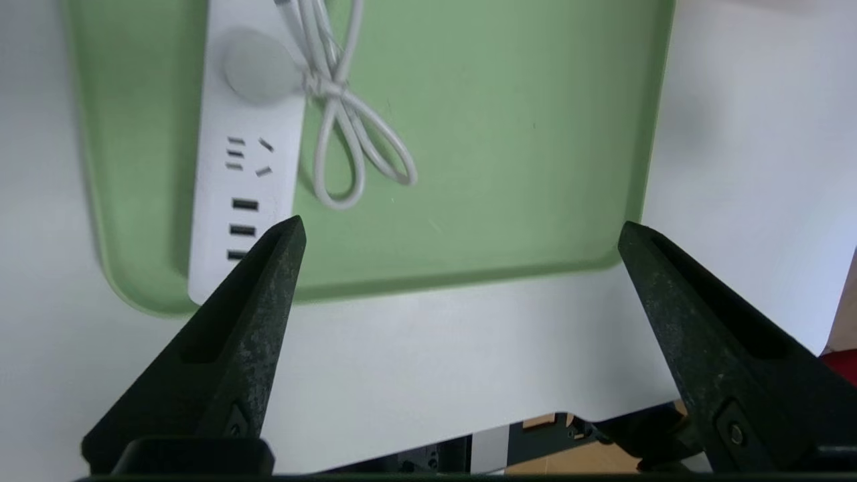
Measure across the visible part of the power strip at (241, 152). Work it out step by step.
Actual span ≈ 4.7 cm
Edges: (198, 149), (297, 156)
Apparent span = √((297 − 198)² + (156 − 149)²) = 99 px
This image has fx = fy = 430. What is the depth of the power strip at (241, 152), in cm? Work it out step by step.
Depth = focal length × actual span ÷ apparent span = 430 × 4.7 ÷ 99 = 20.4 cm
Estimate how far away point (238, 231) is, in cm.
22.7
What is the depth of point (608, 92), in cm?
33.7
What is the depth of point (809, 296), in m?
0.535
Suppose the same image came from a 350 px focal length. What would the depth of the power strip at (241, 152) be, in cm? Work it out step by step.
Depth = focal length × actual span ÷ apparent span = 350 × 4.7 ÷ 99 = 16.6 cm
